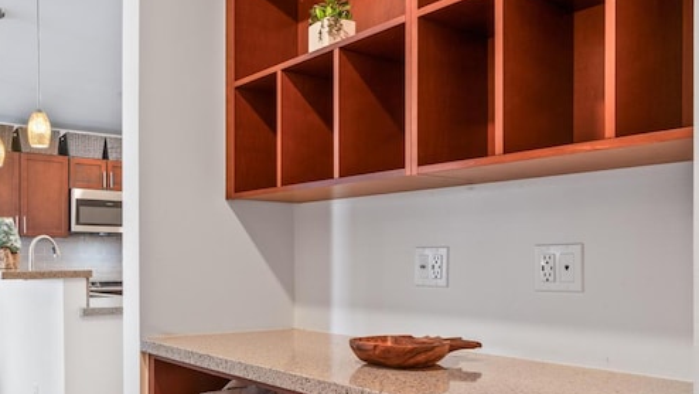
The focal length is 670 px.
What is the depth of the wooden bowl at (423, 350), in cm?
132.4
